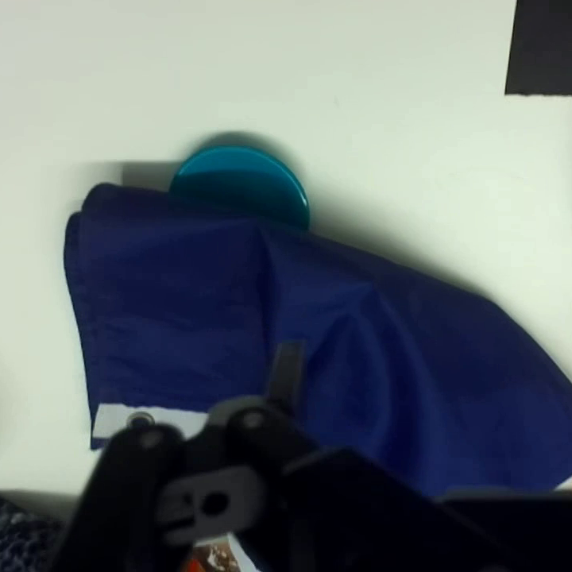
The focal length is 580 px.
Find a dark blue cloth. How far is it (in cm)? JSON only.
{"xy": [384, 349], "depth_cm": 39.0}
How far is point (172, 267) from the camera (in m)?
0.412
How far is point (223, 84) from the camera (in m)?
0.385
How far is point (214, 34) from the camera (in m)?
0.372
